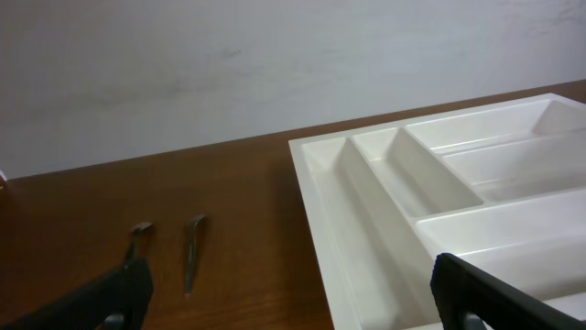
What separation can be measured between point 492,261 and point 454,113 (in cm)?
26.5

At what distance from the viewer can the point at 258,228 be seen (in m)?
0.365

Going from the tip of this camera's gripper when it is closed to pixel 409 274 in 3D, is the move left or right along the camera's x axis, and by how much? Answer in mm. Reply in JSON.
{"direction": "right", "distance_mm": 108}

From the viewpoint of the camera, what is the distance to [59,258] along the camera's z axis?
37.0 cm

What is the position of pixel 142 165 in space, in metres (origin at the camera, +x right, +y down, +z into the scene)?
(-0.290, -0.001, 0.565)

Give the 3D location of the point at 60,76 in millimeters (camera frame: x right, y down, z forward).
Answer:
(-409, -156, 514)

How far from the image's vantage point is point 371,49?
1.843 feet

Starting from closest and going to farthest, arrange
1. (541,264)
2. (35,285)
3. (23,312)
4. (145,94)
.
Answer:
1. (541,264)
2. (23,312)
3. (35,285)
4. (145,94)

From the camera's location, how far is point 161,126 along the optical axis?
574 mm

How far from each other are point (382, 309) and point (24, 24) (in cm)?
66.0

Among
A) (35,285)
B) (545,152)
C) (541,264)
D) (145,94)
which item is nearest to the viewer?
(541,264)

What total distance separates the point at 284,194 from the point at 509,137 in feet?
1.227

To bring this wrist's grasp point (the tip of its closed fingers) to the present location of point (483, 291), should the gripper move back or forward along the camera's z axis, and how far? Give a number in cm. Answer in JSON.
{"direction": "back", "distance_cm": 2.5}

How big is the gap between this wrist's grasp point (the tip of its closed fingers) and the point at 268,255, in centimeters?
24.1

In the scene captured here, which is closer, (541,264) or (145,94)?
(541,264)

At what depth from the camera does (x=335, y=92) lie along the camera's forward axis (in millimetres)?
589

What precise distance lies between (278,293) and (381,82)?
46.3cm

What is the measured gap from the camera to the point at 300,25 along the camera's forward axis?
0.527 meters

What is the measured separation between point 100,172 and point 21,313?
30.7 cm

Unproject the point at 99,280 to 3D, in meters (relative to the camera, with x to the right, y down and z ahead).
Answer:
(-0.049, 0.029, 0.074)

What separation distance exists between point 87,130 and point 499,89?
0.843 m

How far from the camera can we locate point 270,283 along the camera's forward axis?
0.293 meters

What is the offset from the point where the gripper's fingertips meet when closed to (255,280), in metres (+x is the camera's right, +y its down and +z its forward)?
(-0.038, 0.082, 0.204)

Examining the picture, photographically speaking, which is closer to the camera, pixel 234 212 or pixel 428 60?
pixel 234 212

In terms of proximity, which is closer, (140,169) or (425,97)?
(140,169)

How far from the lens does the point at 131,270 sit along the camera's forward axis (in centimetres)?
8.5

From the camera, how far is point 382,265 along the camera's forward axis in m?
0.295
